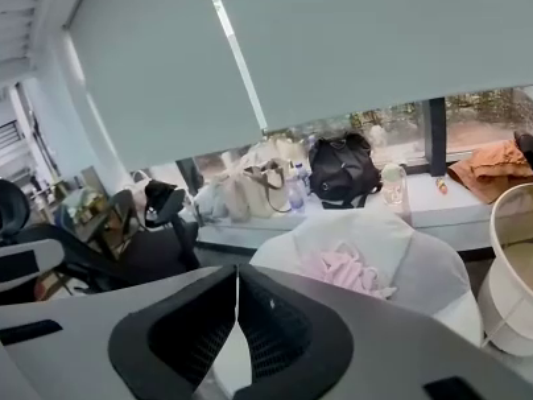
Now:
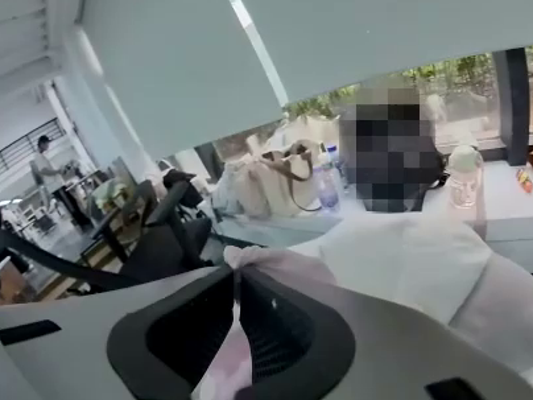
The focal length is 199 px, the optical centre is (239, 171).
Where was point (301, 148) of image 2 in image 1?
[274, 164]
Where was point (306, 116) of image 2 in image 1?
[276, 139]
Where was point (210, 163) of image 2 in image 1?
[190, 175]
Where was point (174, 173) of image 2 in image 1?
[156, 183]
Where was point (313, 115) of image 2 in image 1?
[281, 138]
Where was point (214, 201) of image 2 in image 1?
[200, 207]
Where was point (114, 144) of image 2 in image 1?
[89, 153]
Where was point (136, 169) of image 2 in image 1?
[110, 179]
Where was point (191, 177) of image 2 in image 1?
[174, 187]
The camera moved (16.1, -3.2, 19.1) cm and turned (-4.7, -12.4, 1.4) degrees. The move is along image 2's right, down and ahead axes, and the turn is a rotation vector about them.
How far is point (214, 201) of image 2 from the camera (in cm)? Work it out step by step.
In image 1: (200, 207)
Lens distortion: small
With the camera's turn undone = (200, 207) rotated by (4.7, 12.4, -1.4) degrees = (244, 190)
Disparity in x = 244 - 214 = 30 px
Pixels from centre = 244 - 239 = 5 px
Depth = (focal length × move right - pixels from centre × move ahead) / disparity = (199 × 16.1 - 5 × 19.1) / 30 = (3203.9 - 95.5) / 30 = 3108.4 / 30 = 103.6 cm
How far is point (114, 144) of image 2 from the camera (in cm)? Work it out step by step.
In image 1: (89, 153)
Lens distortion: too large to triangulate
Depth by eye ≈ 202.5 cm
